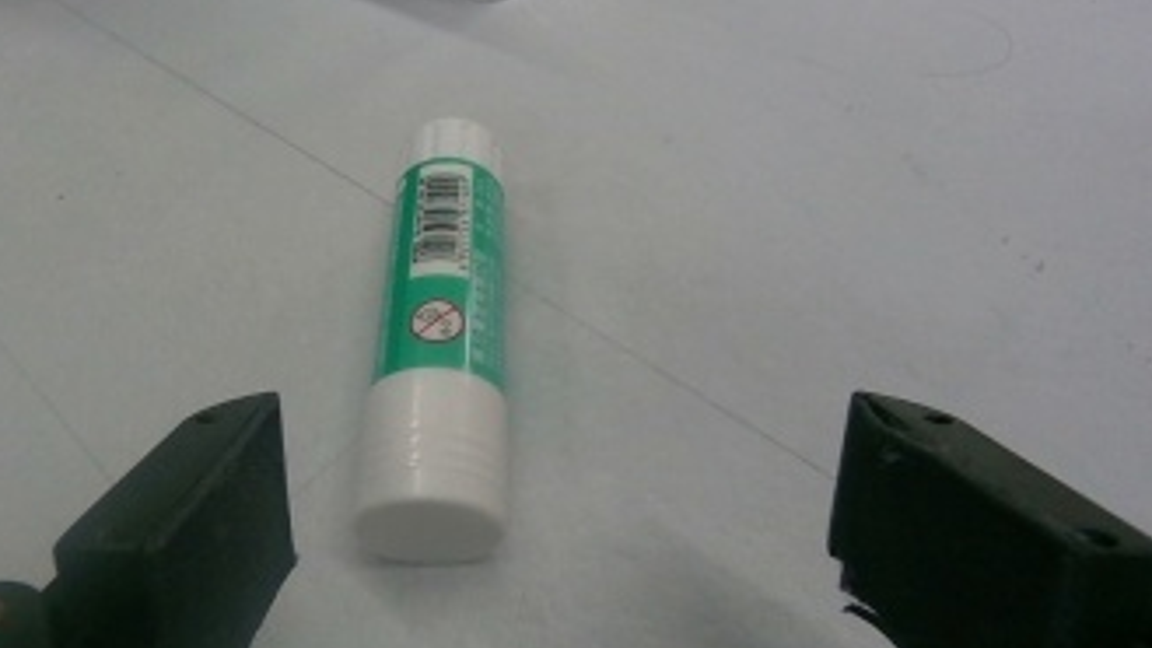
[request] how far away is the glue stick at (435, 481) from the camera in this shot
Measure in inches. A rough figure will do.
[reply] 5 in
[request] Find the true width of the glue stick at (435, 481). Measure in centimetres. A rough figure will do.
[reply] 2 cm
